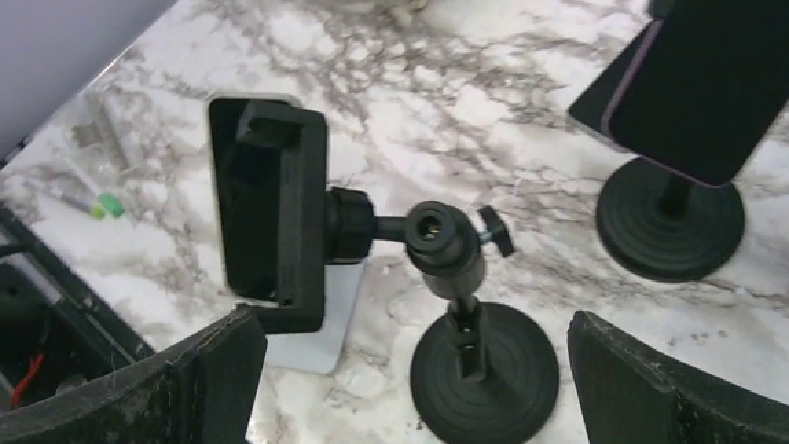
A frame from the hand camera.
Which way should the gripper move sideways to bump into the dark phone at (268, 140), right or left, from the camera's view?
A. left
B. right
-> A
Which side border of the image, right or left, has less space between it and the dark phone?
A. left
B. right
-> A
